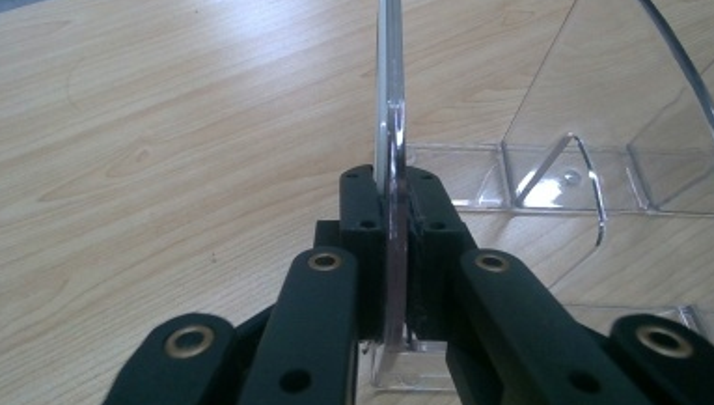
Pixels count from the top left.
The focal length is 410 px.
The z-distance from the camera to point column 651, row 232 is 22.3 centimetres.
The distance from the camera to point column 53, row 144 is 25.9 centimetres.
From where the picture was taken, point column 129, row 170 is about 24.8 centimetres away.
For point column 68, row 60 versus point column 705, row 234, closer to the camera is point column 705, row 234.
The range from the camera to point column 254, row 224 is 22.9 centimetres.
The estimated distance from point column 129, row 170 to point column 254, row 224 is 9.0 centimetres.
The distance between the lens and point column 19, row 288 is 21.1 centimetres.
